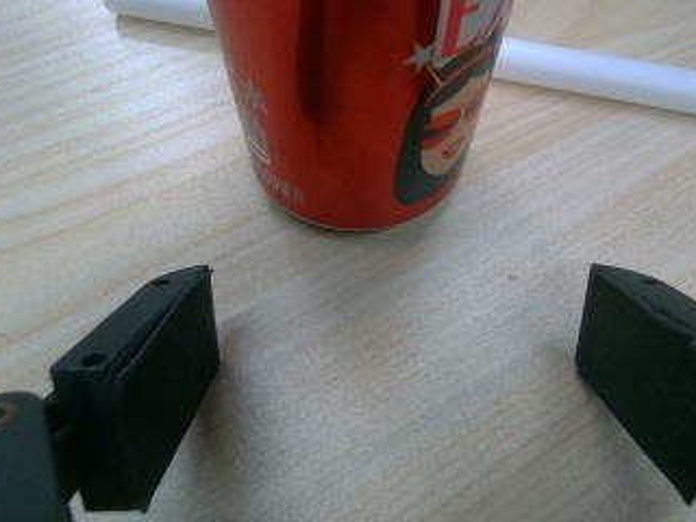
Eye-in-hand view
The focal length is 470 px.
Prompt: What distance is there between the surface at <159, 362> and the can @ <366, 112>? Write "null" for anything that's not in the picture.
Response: 5.2 cm

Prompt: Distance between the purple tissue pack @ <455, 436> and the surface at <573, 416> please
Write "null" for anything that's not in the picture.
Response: null

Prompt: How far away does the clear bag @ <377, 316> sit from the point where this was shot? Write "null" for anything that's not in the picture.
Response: null

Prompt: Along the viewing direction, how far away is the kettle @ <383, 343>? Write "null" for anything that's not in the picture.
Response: null

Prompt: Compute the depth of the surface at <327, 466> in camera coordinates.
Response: 9.3 cm

